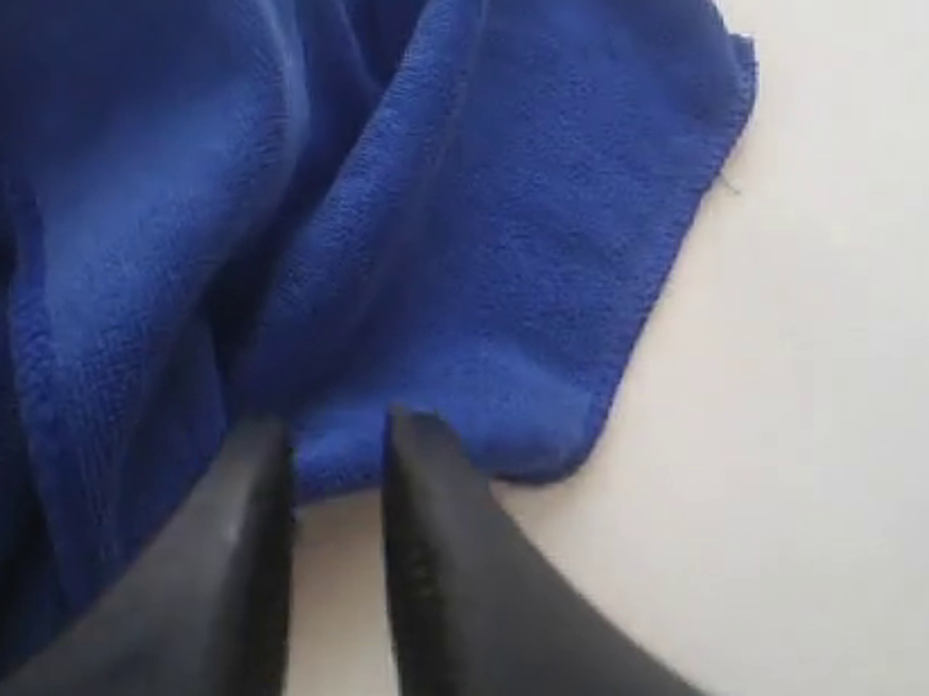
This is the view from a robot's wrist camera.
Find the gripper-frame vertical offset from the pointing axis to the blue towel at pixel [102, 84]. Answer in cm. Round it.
Up: 2 cm.

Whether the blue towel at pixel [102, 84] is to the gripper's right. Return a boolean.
false

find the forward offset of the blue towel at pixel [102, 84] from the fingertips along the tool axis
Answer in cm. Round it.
Approximately 9 cm.

